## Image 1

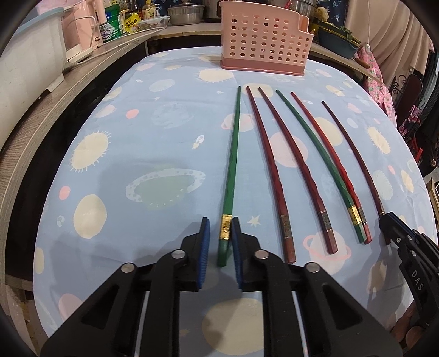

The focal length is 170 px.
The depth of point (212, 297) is 99 mm.
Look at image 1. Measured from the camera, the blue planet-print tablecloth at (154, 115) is 198 mm away.
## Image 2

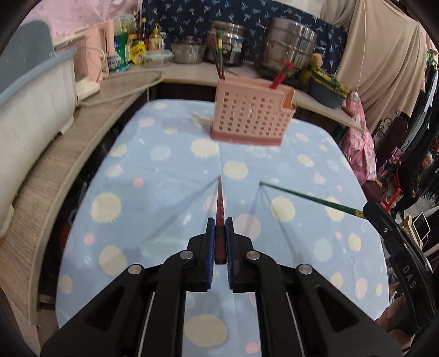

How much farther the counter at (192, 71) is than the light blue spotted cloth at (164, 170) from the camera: 324 mm.
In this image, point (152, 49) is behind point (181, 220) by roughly 468 mm.
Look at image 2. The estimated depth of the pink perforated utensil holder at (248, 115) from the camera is 350 mm.
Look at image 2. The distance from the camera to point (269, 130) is 381 mm.
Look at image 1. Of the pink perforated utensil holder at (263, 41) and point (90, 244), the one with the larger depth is the pink perforated utensil holder at (263, 41).
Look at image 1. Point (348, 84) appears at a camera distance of 319 mm.
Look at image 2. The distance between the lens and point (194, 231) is 247 mm.
